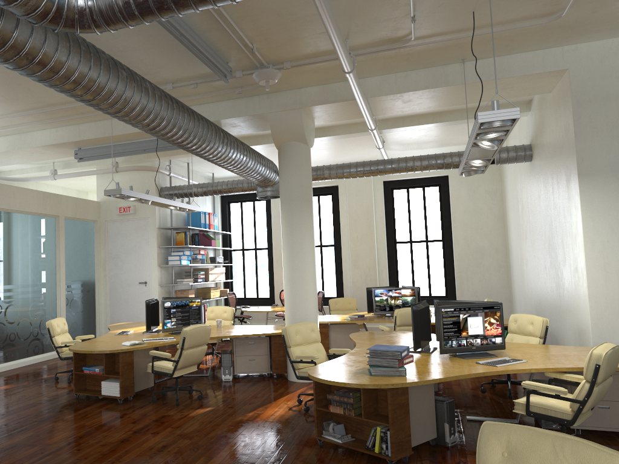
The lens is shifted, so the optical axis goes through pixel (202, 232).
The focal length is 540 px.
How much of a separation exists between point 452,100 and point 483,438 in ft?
21.8

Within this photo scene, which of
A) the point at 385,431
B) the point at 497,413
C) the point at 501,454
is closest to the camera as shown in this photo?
the point at 501,454

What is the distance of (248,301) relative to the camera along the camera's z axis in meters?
15.6

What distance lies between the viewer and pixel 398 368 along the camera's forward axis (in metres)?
4.83

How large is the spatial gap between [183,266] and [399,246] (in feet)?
35.7

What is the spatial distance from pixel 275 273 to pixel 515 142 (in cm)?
677

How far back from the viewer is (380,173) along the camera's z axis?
10332 mm

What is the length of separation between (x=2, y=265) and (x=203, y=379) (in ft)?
14.6

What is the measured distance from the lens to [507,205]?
12428mm

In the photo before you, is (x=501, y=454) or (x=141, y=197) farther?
(x=141, y=197)

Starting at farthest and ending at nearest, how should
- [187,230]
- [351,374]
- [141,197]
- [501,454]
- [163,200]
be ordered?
1. [187,230]
2. [163,200]
3. [141,197]
4. [351,374]
5. [501,454]

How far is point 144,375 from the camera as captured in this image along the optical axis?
7708mm

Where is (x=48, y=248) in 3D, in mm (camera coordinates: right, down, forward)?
(-3272, 354, 11410)

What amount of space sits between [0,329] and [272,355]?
16.8ft

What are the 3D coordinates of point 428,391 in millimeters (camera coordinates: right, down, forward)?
(2162, 1525, 5131)

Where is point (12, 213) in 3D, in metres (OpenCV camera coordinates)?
(-3.71, -0.36, 10.47)

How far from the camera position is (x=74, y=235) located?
12.3m

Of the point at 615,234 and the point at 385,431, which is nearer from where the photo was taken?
the point at 385,431

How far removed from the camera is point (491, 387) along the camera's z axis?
24.3ft

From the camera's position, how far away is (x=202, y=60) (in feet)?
20.4

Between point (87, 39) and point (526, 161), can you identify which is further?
point (526, 161)

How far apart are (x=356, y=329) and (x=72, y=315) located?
6145 mm

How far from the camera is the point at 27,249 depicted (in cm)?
1081
